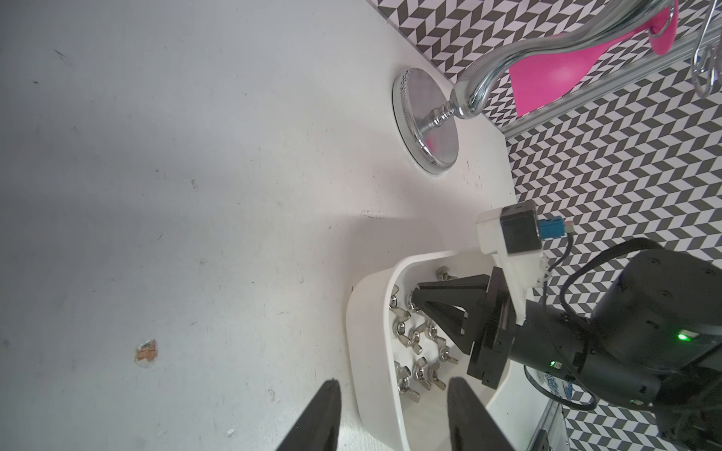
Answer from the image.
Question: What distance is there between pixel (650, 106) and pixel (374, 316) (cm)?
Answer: about 81.8 cm

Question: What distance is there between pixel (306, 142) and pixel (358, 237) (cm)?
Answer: about 10.2 cm

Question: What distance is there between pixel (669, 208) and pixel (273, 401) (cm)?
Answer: about 84.3 cm

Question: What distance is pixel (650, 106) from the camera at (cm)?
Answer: about 58.4 cm

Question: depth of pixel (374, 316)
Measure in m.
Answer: about 0.193 m

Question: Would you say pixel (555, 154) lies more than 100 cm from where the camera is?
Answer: no

